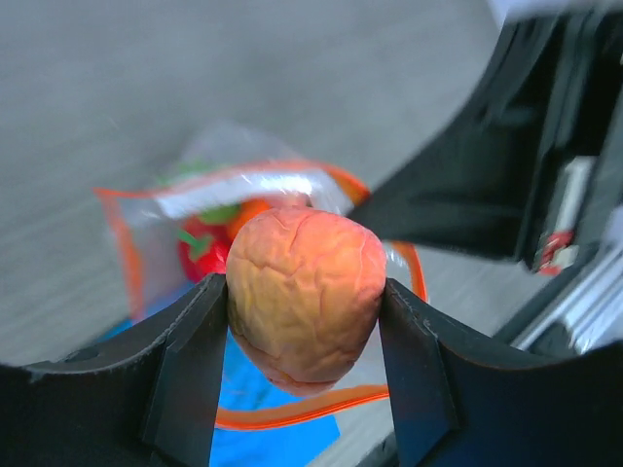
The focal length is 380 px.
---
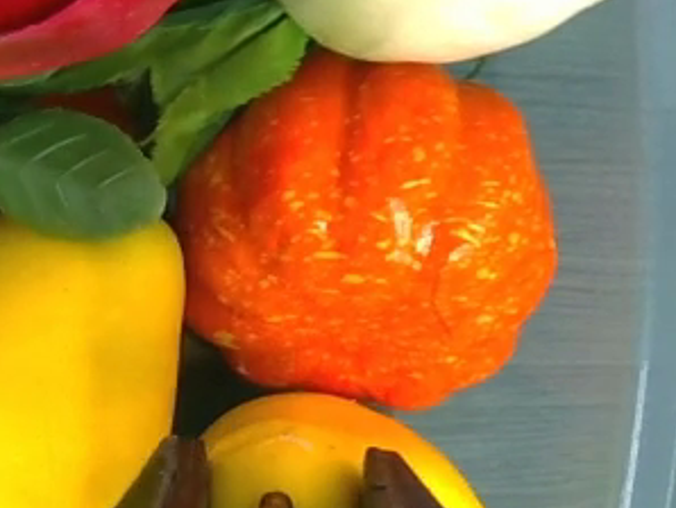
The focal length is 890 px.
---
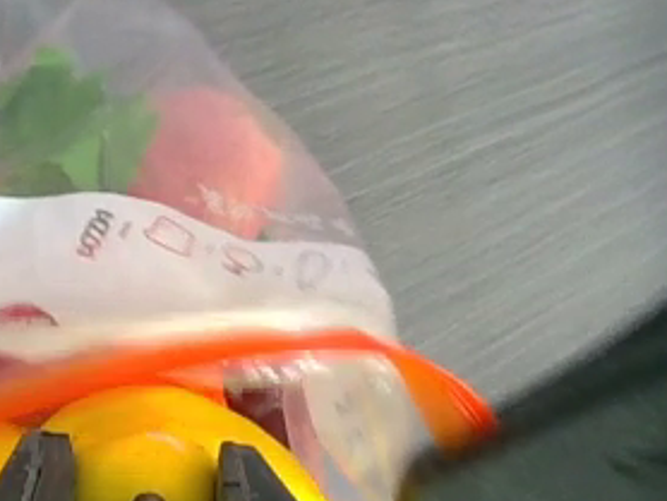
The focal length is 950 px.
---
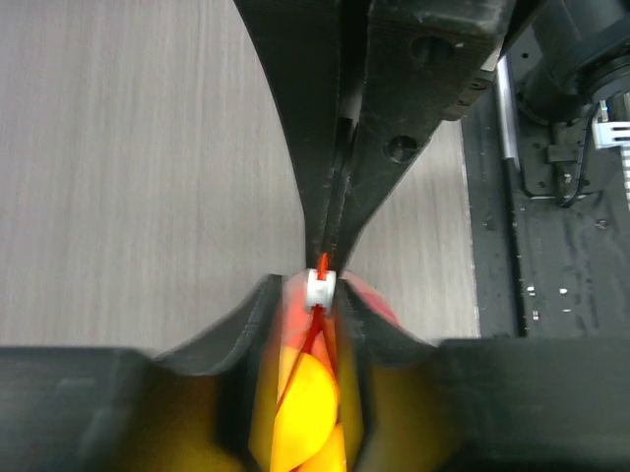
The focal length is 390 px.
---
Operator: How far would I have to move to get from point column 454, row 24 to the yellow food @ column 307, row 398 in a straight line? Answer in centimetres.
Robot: 18.7cm
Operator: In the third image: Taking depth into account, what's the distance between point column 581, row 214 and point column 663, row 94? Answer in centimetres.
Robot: 11.9cm
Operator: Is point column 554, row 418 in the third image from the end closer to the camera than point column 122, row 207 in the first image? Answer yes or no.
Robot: Yes
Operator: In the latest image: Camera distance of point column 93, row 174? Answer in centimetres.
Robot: 44.2cm
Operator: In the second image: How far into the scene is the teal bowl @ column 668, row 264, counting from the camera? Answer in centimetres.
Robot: 17.8cm
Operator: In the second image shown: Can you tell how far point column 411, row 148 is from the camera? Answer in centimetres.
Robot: 16.1cm
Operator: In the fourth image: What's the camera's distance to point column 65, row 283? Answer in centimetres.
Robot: 42.0cm
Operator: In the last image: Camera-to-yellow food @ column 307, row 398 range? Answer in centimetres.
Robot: 20.4cm
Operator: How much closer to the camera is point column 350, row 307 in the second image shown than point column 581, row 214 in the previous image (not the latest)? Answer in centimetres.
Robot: 41.8cm
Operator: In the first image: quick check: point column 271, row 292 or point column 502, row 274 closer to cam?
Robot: Point column 271, row 292
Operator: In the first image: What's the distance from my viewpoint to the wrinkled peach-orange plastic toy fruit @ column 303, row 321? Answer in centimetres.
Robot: 11.8cm
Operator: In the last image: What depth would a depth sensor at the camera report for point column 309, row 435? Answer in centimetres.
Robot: 20.1cm
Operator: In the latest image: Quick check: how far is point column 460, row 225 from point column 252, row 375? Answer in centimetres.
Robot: 34.7cm
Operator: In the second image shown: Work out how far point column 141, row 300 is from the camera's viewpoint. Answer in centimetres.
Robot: 15.7cm
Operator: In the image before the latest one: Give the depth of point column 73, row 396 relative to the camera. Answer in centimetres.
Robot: 14.4cm
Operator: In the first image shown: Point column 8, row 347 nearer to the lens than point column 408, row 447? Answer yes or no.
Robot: No
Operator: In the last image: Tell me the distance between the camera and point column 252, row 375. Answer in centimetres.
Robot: 7.3cm
